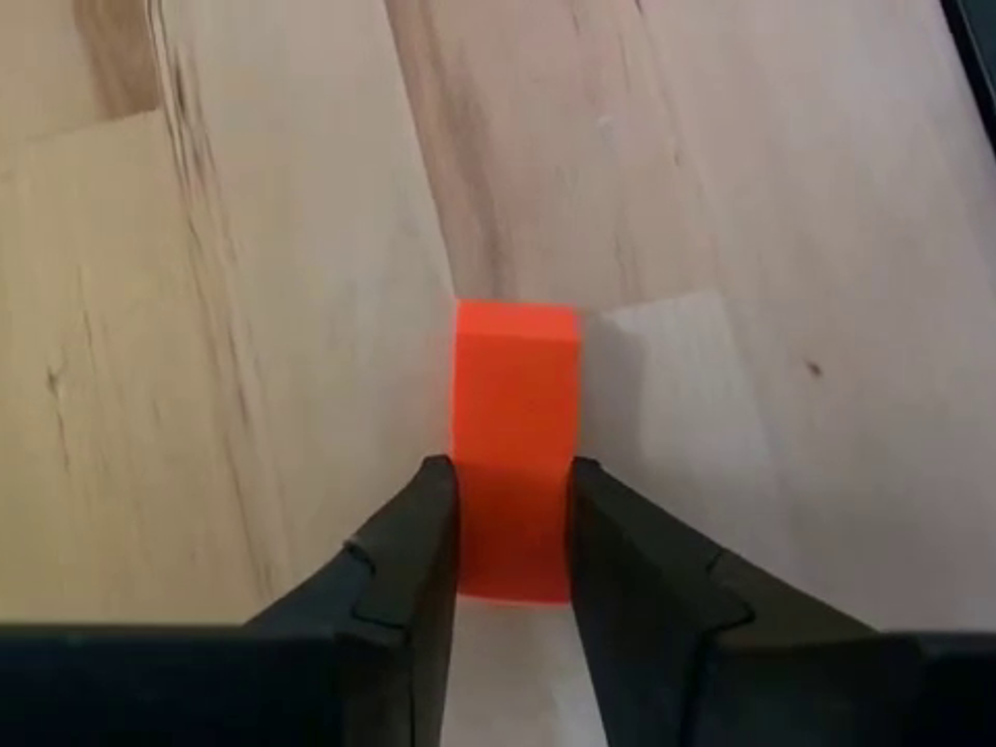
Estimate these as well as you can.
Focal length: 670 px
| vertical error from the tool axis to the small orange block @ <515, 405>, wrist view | 1.8cm up. |
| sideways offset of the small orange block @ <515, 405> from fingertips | 0.2cm left. |
